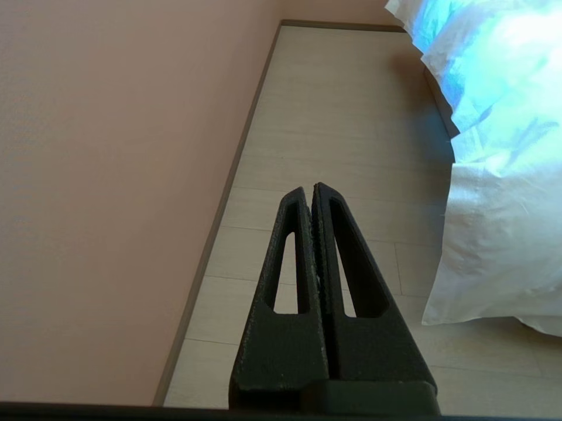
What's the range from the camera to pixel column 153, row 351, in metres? About 0.765 m.
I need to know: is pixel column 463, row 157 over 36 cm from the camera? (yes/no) Yes.
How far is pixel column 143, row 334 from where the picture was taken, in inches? About 28.4 in.
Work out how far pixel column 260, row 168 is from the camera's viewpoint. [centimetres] About 147.5 cm.
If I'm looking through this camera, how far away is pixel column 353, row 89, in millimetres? About 1947 mm.
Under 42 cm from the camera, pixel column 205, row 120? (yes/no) No.
